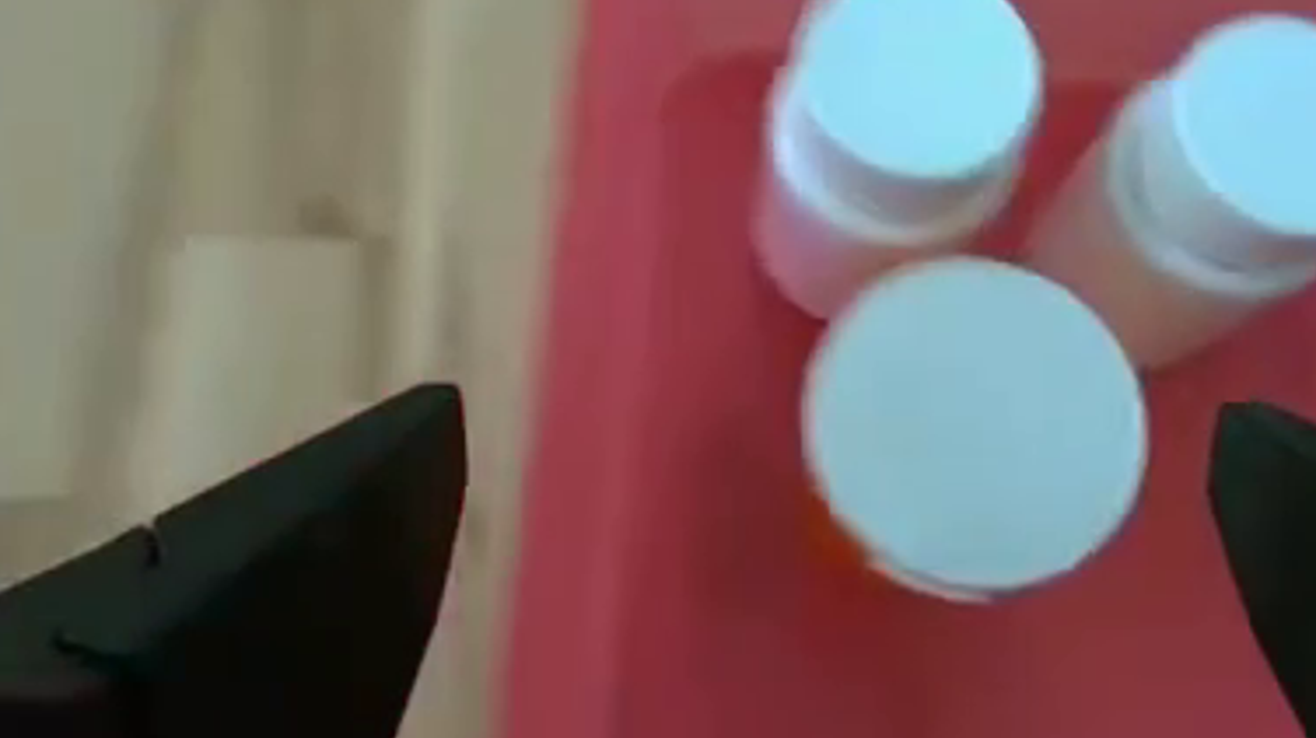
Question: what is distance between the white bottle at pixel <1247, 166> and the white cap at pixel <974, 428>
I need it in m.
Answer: 0.059

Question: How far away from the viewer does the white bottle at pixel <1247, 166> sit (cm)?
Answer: 16.8

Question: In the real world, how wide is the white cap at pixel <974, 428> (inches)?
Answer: 1.8

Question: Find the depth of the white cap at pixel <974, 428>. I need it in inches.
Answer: 6.1

